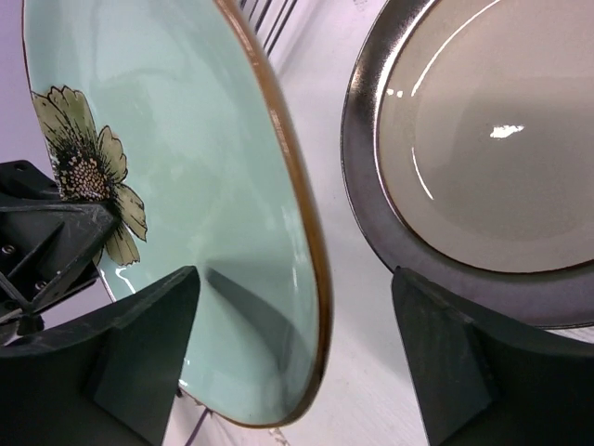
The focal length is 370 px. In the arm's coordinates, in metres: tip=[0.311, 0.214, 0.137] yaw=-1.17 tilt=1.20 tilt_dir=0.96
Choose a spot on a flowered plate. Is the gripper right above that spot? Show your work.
Flowered plate: pixel (160, 107)
Where the gripper would land: (293, 272)
Error right in the picture ≈ -0.011 m
Error up in the picture ≈ 0.061 m
Picture right, in the arm's axes = (cos(yaw), sin(yaw)) = (cos(-1.17), sin(-1.17)) = (0.390, -0.921)
Picture up, in the arm's axes = (-sin(yaw), cos(yaw)) = (0.921, 0.390)
Move = error right × picture right + error up × picture up = -0.011 × (0.390, -0.921) + 0.061 × (0.921, 0.390) = (0.052, 0.034) m
New position = tip + move = (0.311, 0.214) + (0.052, 0.034) = (0.363, 0.248) m
Length of the move = √(0.052² + 0.034²) = 0.062 m
Lined up (within 0.02 m)? 0.062 ≥ 0.02, so no
